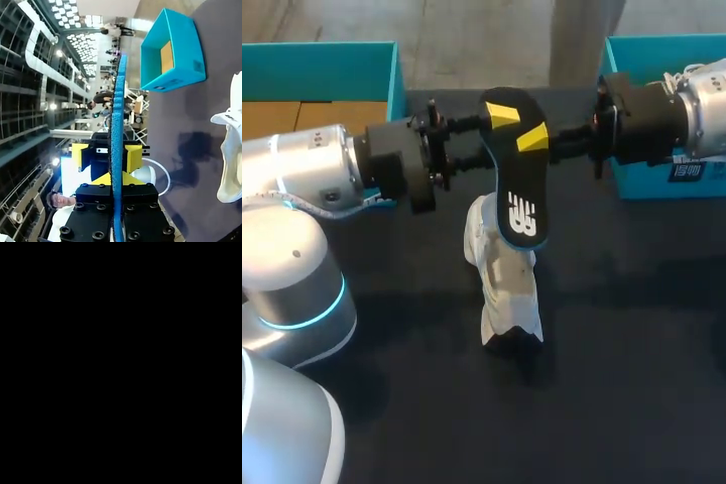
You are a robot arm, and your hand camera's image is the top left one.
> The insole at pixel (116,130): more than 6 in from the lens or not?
No.
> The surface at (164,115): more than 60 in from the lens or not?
No.
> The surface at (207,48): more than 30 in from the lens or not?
No.
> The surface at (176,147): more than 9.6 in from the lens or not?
Yes.
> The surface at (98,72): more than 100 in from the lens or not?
Yes.
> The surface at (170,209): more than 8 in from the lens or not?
Yes.
